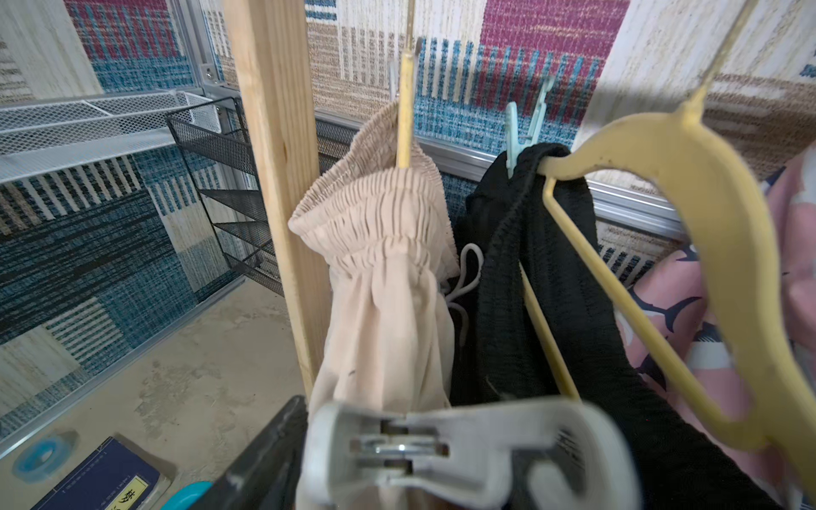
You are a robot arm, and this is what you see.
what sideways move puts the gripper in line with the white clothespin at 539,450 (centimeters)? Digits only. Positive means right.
3
